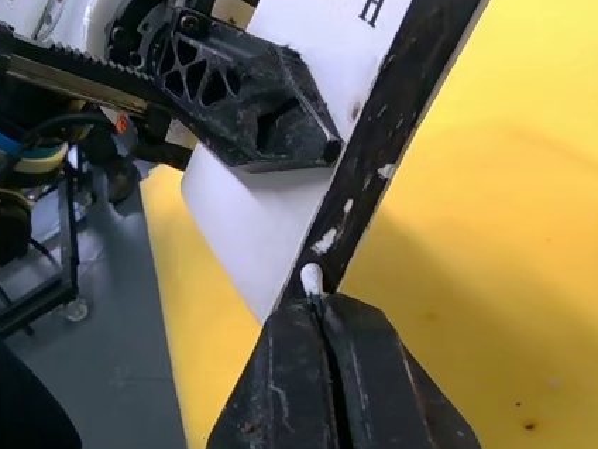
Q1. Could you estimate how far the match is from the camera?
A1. 10.2 centimeters

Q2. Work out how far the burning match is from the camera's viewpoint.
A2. not in this picture

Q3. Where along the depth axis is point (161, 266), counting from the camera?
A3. 31.4 centimeters

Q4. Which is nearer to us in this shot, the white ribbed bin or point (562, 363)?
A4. not found

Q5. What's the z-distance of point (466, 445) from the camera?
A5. 6.4 centimeters

